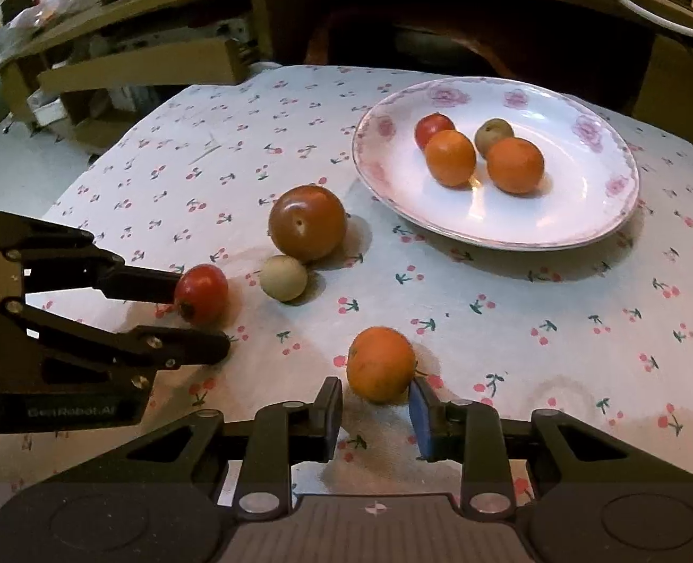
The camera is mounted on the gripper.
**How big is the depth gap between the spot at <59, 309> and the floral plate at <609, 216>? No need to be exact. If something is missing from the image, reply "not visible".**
5 centimeters

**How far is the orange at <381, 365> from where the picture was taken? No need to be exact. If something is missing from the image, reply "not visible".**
14 centimeters

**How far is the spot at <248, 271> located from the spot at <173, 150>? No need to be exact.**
18 centimeters

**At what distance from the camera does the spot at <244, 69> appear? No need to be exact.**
40 centimeters

